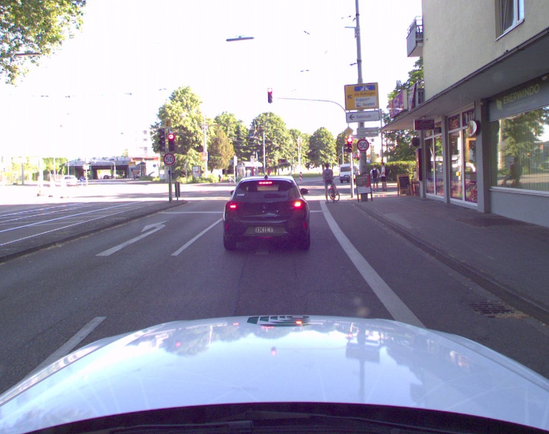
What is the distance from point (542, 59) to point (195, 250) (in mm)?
7272

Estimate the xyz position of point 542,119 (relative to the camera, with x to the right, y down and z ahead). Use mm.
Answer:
(6370, -2294, 8849)

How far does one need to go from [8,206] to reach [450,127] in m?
22.7

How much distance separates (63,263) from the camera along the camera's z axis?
21.6 feet

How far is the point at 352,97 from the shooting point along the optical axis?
56.0 ft

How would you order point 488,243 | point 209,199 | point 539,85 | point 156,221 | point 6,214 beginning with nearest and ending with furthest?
point 488,243
point 539,85
point 156,221
point 6,214
point 209,199

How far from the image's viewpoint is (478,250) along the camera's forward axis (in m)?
6.45

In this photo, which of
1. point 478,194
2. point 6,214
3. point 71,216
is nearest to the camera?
point 478,194

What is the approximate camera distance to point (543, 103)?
7779 millimetres

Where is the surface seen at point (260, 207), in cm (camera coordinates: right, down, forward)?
(-28, -20, 707)

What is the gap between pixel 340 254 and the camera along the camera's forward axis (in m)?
7.07

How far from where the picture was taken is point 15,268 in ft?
20.6

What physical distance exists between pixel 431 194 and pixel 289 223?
35.2 feet

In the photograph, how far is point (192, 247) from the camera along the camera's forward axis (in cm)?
780

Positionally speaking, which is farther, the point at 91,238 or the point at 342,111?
the point at 342,111

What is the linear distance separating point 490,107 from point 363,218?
4656 mm

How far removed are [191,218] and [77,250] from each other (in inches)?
195

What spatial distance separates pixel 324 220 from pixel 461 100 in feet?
17.0

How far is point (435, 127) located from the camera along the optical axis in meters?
14.1

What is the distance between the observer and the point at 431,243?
7.21 m

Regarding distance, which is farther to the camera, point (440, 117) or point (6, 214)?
point (6, 214)

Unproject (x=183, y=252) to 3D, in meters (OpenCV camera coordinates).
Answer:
(-1.73, 0.64, 7.27)

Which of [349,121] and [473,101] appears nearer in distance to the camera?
[473,101]
